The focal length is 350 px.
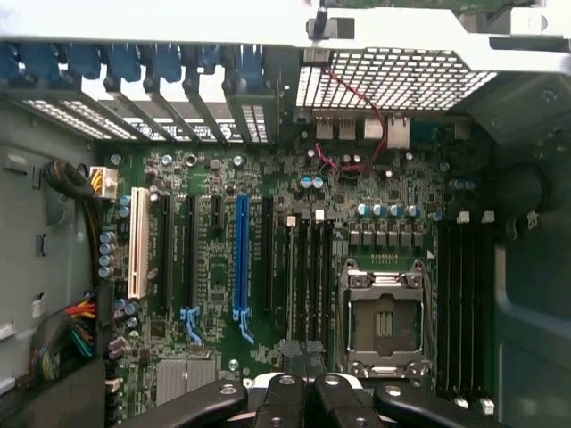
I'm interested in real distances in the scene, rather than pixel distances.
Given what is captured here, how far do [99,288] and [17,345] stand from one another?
67 mm

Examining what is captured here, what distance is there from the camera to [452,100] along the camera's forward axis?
23.5 centimetres

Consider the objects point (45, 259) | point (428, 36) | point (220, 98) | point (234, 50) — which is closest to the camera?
point (428, 36)

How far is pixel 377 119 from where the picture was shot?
10.35 inches

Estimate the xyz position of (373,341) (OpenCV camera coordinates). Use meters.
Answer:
(0.071, 0.100, 0.282)

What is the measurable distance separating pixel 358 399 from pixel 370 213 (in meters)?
0.212

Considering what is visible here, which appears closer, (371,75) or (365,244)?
(371,75)

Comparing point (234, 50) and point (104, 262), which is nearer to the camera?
point (234, 50)

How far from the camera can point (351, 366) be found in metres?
0.279

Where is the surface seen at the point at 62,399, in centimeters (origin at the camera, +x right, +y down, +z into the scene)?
(-13.3, 10.9, 20.7)

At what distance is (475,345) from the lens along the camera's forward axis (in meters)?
0.284

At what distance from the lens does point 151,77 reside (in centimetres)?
18.0

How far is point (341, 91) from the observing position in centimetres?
22.5

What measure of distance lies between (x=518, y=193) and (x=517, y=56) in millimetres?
137

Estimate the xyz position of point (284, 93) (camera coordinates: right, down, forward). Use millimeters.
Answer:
(0, -80, 225)

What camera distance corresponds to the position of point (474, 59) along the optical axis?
0.509ft

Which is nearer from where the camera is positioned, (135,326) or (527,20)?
(527,20)

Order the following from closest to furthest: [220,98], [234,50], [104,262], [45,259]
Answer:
1. [234,50]
2. [220,98]
3. [45,259]
4. [104,262]

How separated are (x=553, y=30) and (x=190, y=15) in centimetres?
16.1

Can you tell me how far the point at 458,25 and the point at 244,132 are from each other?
14.9 centimetres

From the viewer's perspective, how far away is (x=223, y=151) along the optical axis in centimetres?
29.0

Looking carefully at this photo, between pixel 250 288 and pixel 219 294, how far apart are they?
0.084 ft

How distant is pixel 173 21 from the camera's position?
0.139 m
